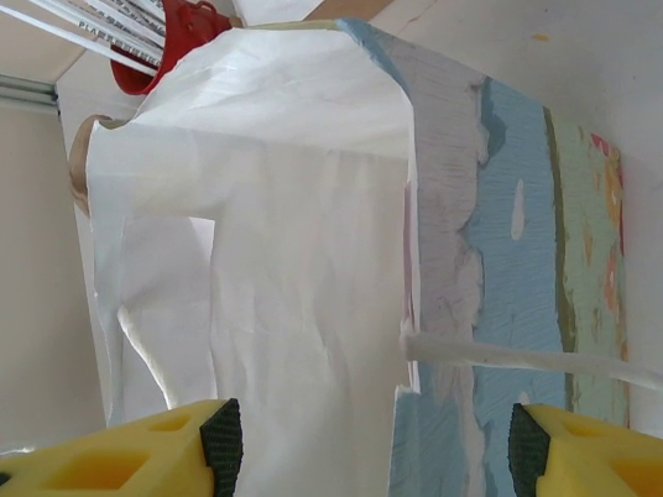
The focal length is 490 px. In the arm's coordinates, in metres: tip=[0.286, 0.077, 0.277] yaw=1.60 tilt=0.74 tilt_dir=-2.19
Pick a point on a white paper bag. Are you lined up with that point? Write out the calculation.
White paper bag: at (245, 199)
Spot straight below the gripper: (612, 293)
Offset right in the picture ≈ -0.120 m
Offset up in the picture ≈ 0.050 m
Picture right, in the arm's axes = (cos(yaw), sin(yaw)) = (cos(1.60), sin(1.60)) = (-0.029, 1.000)
Picture up, in the arm's axes = (-sin(yaw), cos(yaw)) = (-1.000, -0.029)
Move = offset right × picture right + offset up × picture up = -0.120 × (-0.029, 1.000) + 0.050 × (-1.000, -0.029) = (-0.047, -0.121) m
New position = tip + move = (0.286, 0.077) + (-0.047, -0.121) = (0.239, -0.044) m
Distance to move = √((-0.047)² + (-0.121)²) = 0.130 m
Lined up (within 0.02 m)? 0.130 ≥ 0.02, so no
